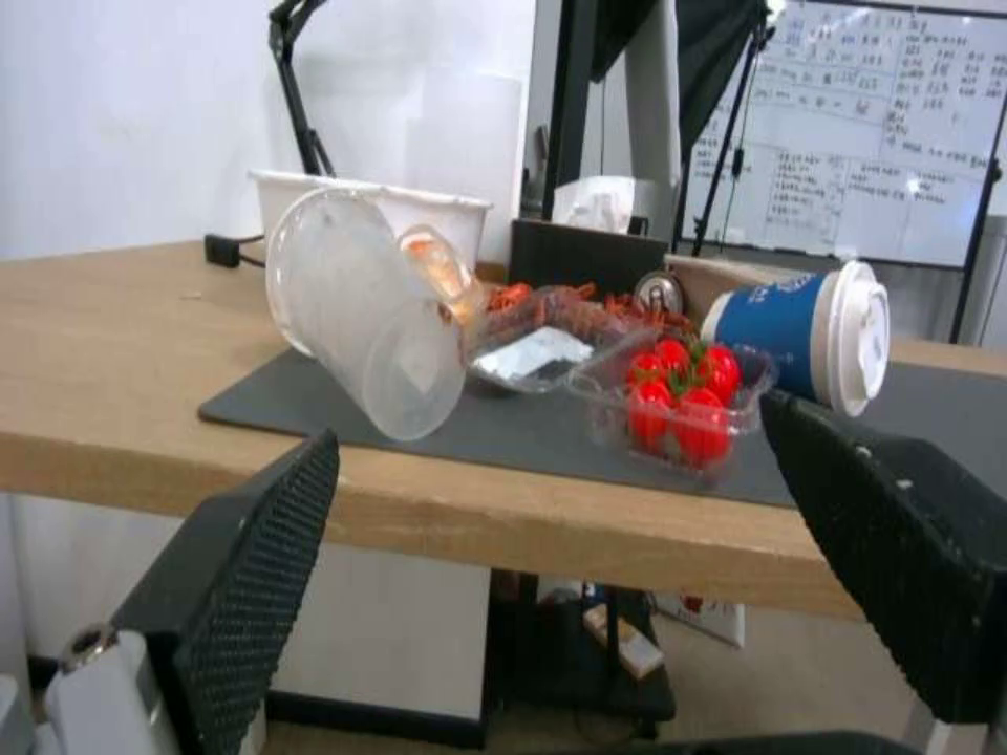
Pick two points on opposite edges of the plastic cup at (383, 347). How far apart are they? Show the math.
Actual span ≈ 14.4 cm
Edge pixels: (287, 209), (438, 426)
Span in pixels = √((438 - 287)² + (426 - 209)²) = 264 px
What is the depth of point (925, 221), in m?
2.476
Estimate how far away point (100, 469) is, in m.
0.216
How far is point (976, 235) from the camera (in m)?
2.480
